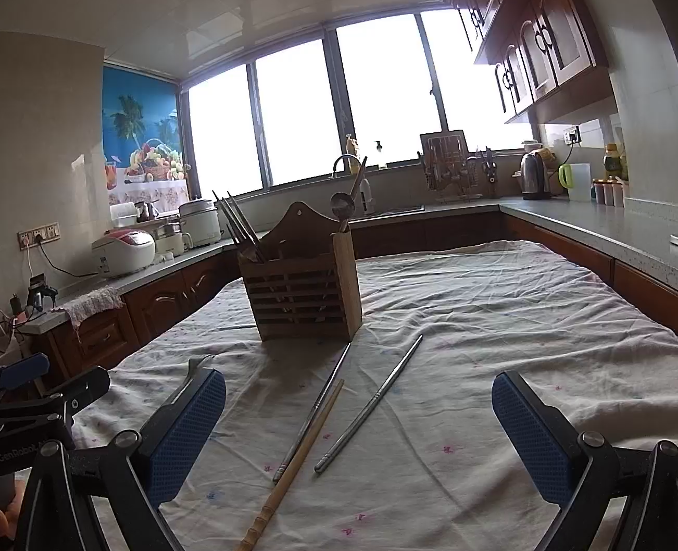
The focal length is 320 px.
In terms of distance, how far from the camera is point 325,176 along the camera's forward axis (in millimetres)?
2175

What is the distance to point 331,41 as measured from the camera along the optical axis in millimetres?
1906

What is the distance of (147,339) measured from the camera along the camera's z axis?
43.74 inches

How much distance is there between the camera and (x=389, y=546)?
0.13 meters

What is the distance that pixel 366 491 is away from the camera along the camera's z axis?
0.17 metres

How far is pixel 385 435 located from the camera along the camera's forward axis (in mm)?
228

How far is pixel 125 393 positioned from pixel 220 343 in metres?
0.17

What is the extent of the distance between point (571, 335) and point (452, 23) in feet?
7.88

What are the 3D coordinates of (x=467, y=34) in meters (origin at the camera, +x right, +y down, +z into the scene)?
(0.785, -1.532, 1.483)

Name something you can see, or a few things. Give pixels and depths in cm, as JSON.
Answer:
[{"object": "wooden slatted utensil holder", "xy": [300, 293], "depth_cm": 41.3}, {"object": "kettle", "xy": [534, 176], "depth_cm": 123.6}]

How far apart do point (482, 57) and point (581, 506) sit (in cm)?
213.7

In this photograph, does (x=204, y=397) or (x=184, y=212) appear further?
(x=184, y=212)

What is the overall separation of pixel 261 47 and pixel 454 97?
1533 mm

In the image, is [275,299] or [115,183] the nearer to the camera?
[275,299]

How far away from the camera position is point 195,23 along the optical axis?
4.798 feet

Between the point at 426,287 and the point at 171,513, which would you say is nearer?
the point at 171,513

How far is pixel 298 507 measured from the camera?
0.17 m

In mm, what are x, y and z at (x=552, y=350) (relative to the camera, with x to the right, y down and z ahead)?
(217, 77, 269)
